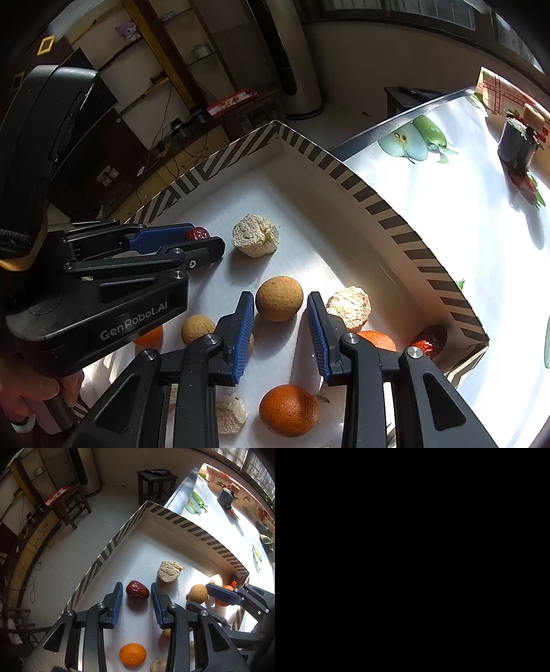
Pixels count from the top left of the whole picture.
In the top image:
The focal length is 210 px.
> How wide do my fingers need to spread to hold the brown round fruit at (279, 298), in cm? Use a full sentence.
To grasp the brown round fruit at (279, 298), the gripper must open about 2.6 cm.
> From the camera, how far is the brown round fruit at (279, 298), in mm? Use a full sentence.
From the viewpoint of this photo, the brown round fruit at (279, 298) is 110 mm away.
